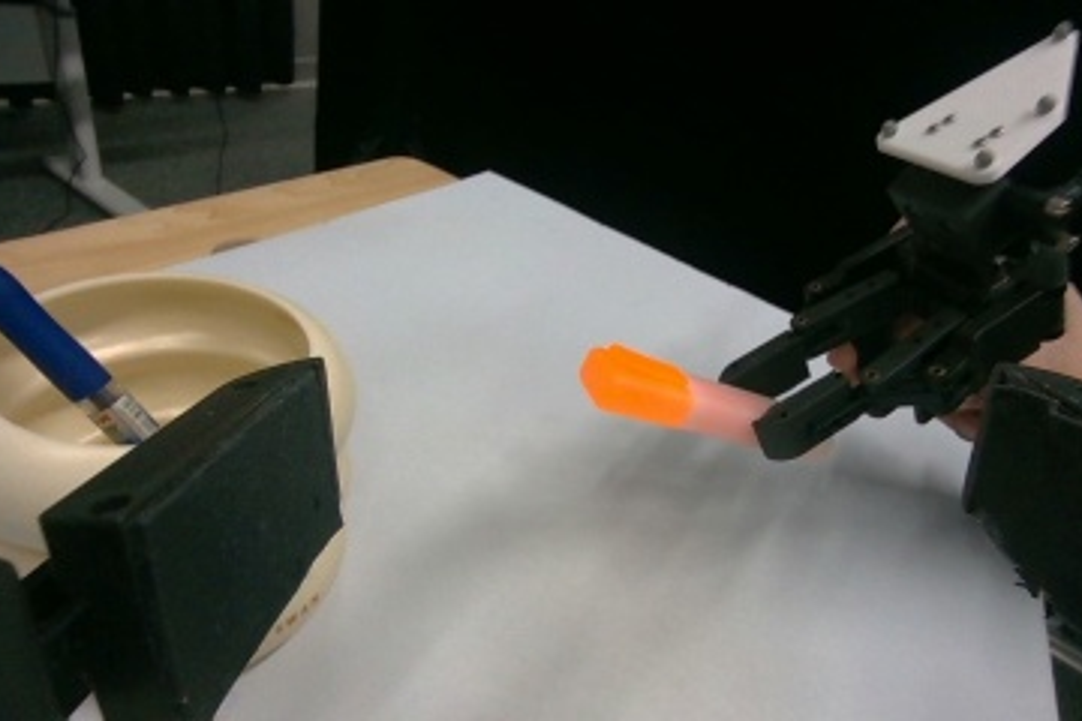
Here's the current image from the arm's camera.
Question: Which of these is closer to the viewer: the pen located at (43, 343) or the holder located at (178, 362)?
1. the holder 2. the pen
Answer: 2.

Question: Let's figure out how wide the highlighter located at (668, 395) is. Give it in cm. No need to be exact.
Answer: 2cm

